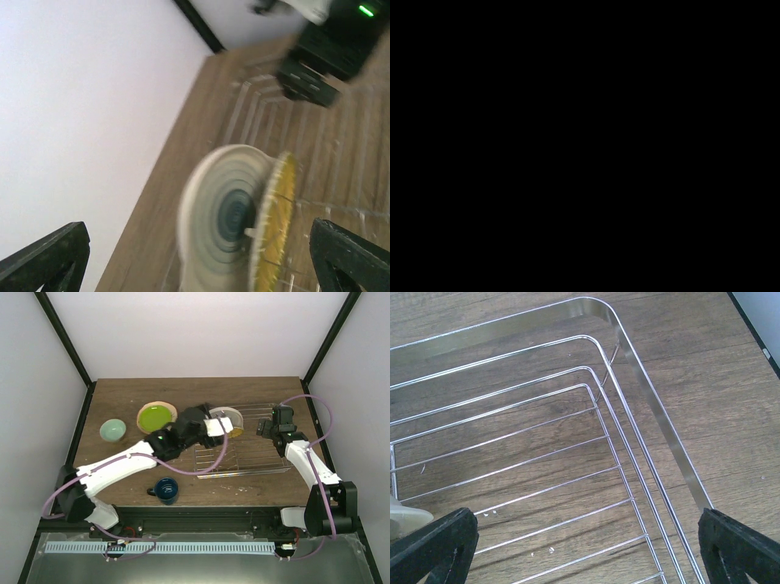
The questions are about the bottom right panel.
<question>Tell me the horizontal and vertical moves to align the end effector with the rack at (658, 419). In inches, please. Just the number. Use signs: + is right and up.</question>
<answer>(+1.6, +0.8)</answer>
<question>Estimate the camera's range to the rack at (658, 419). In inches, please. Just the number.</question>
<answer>5.6</answer>
